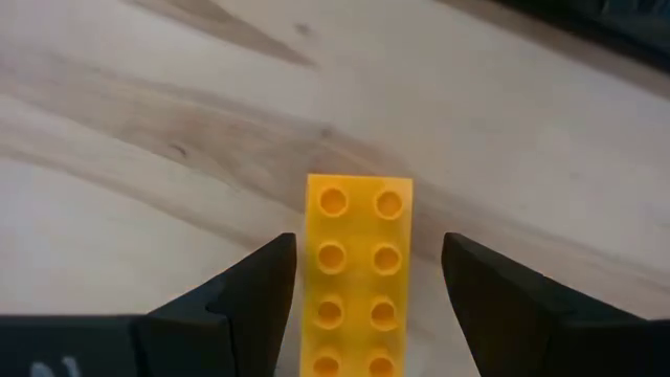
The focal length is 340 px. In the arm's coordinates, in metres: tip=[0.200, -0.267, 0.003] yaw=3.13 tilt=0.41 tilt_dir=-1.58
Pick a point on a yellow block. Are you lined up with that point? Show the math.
Yellow block: pixel (359, 274)
Where the gripper would land: (372, 248)
Offset right in the image ~ -0.004 m
Offset up in the image ~ -0.008 m
Image right, in the arm's axes = (cos(yaw), sin(yaw)) = (cos(3.13), sin(3.13)) = (-1.000, 0.012)
Image up, in the arm's axes = (-sin(yaw), cos(yaw)) = (-0.012, -1.000)
Move = offset right * image right + offset up * image up = -0.004 * (-1.000, 0.012) + (-0.008) * (-0.012, -1.000) = (0.004, 0.008) m
Goal = tip + move = (0.200, -0.267) + (0.004, 0.008) = (0.204, -0.259) m
Length of the move = sqrt(0.004**2 + 0.008**2) = 0.009 m
Lined up (within 0.02 m)? 0.009 < 0.02, so yes
